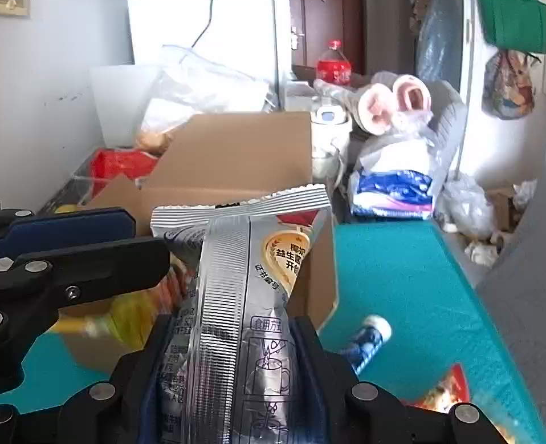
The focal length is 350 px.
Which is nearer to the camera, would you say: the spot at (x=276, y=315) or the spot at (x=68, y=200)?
the spot at (x=276, y=315)
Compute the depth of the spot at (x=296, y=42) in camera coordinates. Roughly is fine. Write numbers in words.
one hundred forty inches
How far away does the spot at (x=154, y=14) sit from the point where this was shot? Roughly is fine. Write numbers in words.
thirty-six inches
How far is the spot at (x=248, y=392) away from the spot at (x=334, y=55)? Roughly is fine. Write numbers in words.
thirty-six inches
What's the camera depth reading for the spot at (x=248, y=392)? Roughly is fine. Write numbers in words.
three inches
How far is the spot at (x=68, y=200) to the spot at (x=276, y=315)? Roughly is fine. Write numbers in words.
twenty-eight inches
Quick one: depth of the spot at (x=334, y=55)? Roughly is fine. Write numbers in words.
thirty-three inches
